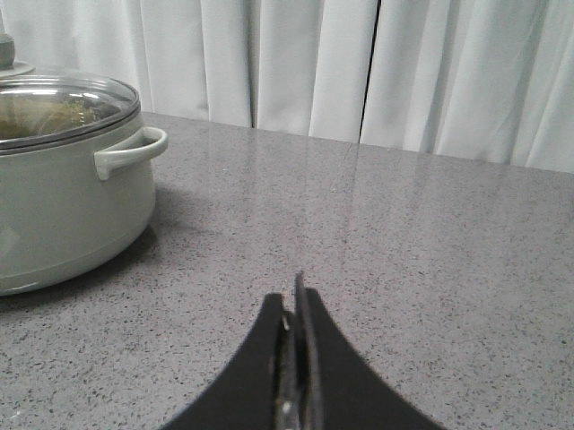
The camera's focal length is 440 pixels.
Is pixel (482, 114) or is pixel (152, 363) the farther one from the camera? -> pixel (482, 114)
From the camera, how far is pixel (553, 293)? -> 42.1 cm
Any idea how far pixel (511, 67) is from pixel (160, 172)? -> 52.6 cm
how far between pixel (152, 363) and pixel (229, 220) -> 21.1 cm
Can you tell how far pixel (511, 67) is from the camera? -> 64.7 cm
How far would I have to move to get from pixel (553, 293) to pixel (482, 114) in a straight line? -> 35.2 cm
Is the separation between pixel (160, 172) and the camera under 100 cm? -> yes
